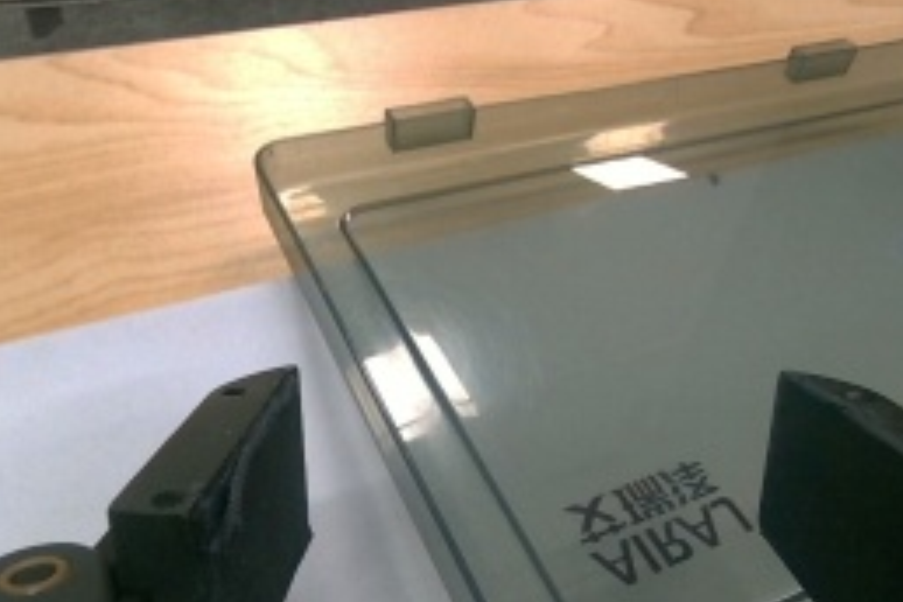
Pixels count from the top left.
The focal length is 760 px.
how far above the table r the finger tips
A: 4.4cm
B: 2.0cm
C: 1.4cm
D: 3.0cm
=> A
